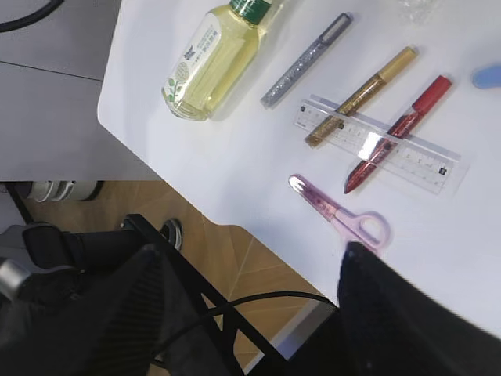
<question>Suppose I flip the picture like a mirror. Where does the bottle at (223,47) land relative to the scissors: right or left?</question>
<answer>right</answer>
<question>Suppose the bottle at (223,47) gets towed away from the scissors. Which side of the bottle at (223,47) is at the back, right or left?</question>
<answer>right</answer>
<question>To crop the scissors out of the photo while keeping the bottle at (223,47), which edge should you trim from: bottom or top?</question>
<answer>bottom</answer>
